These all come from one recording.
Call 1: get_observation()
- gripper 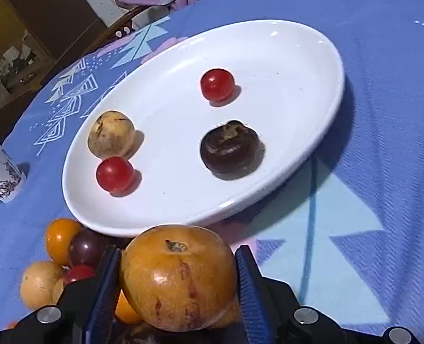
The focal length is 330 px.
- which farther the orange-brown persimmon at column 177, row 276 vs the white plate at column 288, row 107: white plate
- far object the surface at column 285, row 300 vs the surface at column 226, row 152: surface at column 226, row 152
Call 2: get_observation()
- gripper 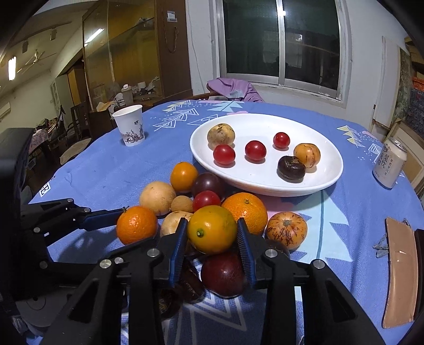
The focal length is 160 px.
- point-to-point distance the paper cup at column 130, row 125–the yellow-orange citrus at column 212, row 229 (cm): 31.4
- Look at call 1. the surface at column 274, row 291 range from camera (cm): 8.8
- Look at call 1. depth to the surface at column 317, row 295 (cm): 15.6
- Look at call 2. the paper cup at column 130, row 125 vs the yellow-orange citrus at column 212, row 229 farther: paper cup
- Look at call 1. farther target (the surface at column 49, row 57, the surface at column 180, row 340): surface at column 49, row 57
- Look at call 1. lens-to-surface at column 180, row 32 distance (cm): 47.2
